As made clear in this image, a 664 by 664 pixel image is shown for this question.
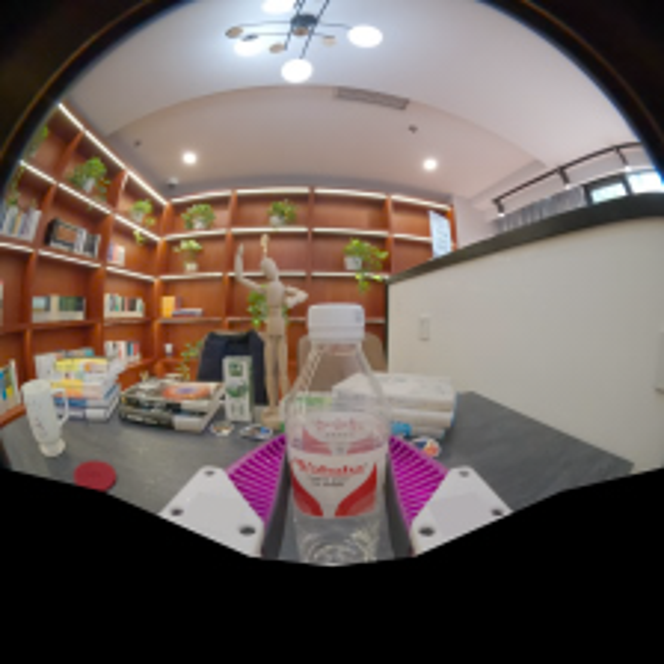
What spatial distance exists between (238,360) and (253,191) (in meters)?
2.307

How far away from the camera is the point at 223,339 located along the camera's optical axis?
42.61 inches

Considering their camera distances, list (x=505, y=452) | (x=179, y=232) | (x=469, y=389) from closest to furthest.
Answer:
1. (x=505, y=452)
2. (x=469, y=389)
3. (x=179, y=232)

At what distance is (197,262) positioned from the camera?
2328mm

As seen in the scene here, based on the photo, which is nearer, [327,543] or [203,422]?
[327,543]

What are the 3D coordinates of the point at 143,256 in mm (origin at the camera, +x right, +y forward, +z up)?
(-1980, 2083, 782)

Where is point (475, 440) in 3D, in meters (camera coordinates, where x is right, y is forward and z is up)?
(0.256, 0.384, -0.196)

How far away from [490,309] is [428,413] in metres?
0.382

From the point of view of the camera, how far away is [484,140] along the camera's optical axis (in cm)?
138.8

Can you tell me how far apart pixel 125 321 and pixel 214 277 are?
1.026m

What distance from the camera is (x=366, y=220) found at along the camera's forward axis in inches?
99.72

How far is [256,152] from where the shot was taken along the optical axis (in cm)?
181.8

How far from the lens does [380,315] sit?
2.584 meters

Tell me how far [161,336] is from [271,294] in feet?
8.094

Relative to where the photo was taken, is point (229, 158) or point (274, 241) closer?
point (229, 158)

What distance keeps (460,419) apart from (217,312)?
8.012 feet

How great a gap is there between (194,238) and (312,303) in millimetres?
1426

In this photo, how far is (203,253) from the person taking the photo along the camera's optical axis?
2.333m

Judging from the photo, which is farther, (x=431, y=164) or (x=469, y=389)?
(x=431, y=164)

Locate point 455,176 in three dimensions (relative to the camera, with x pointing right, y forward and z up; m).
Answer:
(1.235, 2.057, 1.566)

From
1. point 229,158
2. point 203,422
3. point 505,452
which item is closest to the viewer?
point 505,452

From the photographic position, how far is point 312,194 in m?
2.282

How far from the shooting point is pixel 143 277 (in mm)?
1925
